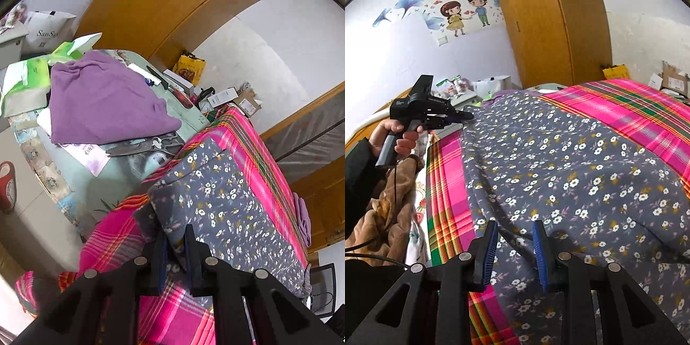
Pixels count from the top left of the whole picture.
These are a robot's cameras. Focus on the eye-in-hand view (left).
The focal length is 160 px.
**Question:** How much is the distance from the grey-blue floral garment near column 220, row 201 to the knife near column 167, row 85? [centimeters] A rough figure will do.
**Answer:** roughly 53 centimeters

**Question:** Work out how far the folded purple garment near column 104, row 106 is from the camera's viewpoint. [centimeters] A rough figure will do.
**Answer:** roughly 27 centimeters

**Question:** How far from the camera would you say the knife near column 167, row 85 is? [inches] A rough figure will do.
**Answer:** roughly 22 inches

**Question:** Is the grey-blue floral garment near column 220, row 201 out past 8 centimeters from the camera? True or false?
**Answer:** true

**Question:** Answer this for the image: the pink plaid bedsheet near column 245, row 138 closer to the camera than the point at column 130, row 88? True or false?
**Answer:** false

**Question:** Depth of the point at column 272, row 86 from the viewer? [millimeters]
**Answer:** roughly 1016 millimeters

